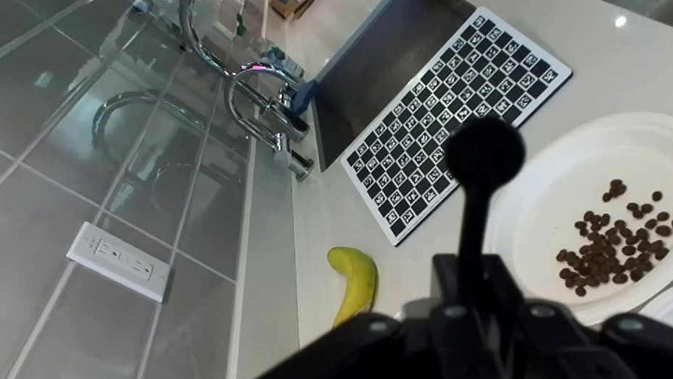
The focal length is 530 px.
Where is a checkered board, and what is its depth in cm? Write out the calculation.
Pixel: (491, 74)
Opposite edges: (365, 201), (527, 39)
Size in the image = sqrt((527 - 365)^2 + (201 - 39)^2) = 229 px
Real size: about 29.3 cm
Distance = focal length * real size / size in the image = 530 * 29.3 / 229 = 67.8 cm
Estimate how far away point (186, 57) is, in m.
1.241
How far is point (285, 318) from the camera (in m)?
0.760
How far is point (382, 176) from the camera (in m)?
0.740
